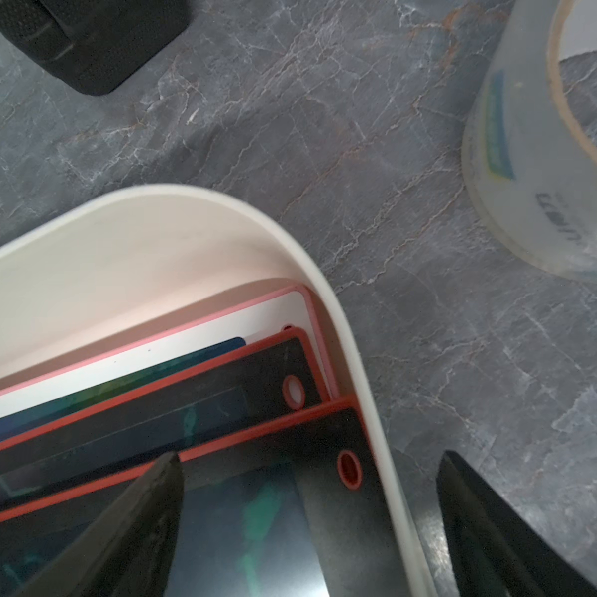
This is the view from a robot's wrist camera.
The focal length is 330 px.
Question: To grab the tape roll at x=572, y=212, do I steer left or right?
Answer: right

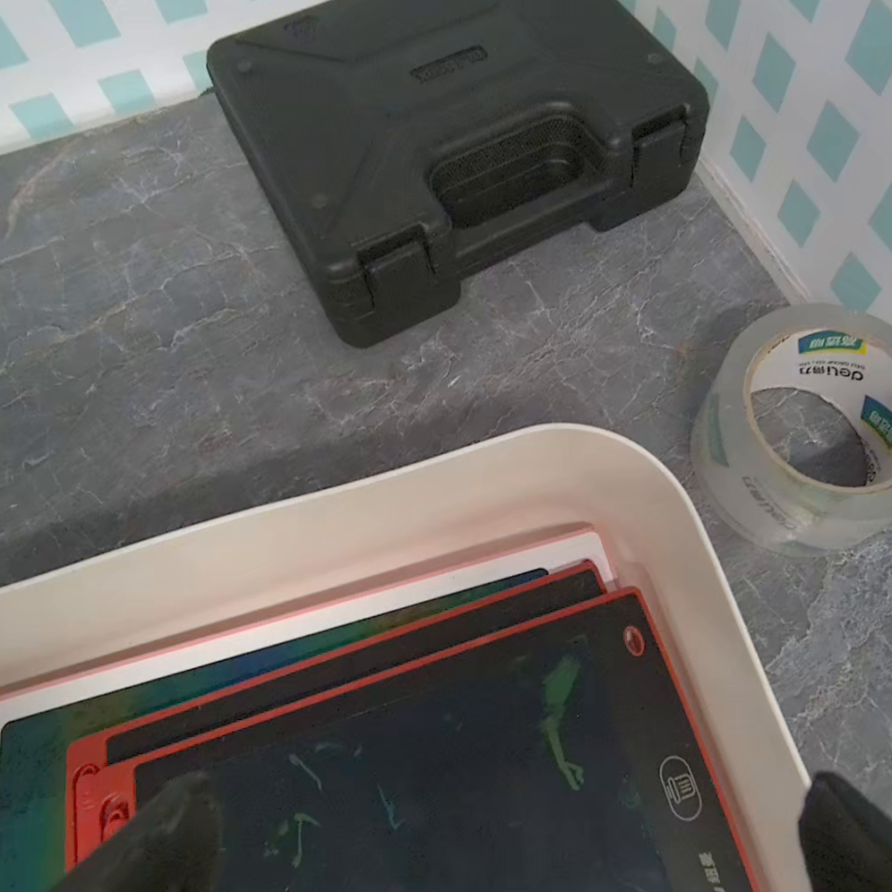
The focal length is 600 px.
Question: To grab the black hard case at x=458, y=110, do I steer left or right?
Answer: left

